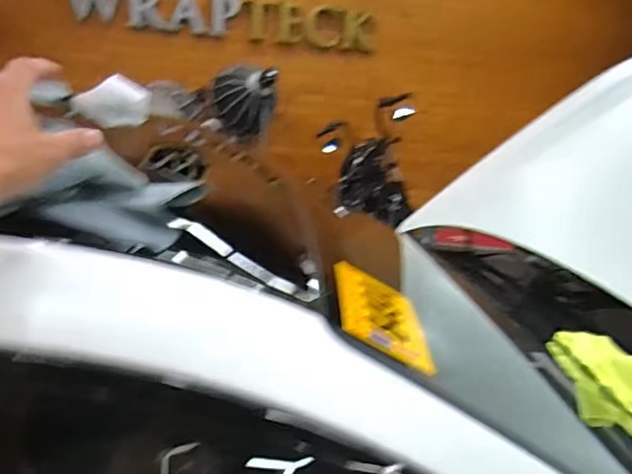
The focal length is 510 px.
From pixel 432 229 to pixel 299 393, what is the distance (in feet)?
5.845

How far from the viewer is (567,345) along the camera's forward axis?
3.358 ft

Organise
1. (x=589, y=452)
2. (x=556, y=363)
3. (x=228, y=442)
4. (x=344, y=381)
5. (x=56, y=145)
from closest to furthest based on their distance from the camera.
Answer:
(x=56, y=145), (x=344, y=381), (x=589, y=452), (x=556, y=363), (x=228, y=442)

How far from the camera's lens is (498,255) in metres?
1.912

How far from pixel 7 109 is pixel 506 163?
1.830 m

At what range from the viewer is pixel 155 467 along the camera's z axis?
1.093m

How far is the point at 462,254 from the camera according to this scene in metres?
2.036

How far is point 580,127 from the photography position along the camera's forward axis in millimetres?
1824

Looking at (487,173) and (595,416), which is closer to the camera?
(595,416)

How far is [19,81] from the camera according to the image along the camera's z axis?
34.7cm

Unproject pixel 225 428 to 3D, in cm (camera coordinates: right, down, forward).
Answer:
(-21.0, 44.4, 116.4)

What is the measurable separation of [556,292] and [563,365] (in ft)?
2.296

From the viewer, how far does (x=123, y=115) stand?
1037 mm

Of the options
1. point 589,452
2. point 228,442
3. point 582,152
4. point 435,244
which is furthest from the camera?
point 435,244

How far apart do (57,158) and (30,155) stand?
0.028 meters

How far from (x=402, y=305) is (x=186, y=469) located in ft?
2.613

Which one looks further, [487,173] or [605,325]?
[487,173]

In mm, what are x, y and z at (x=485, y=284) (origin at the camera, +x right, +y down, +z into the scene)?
(456, 129, 1377)

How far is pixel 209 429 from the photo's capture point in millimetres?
1160

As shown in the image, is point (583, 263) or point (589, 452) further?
point (583, 263)

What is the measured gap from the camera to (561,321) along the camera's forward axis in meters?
1.320

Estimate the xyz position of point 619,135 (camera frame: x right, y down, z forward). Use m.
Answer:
(1.084, -0.362, 1.854)

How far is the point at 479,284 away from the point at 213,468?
2.694 ft
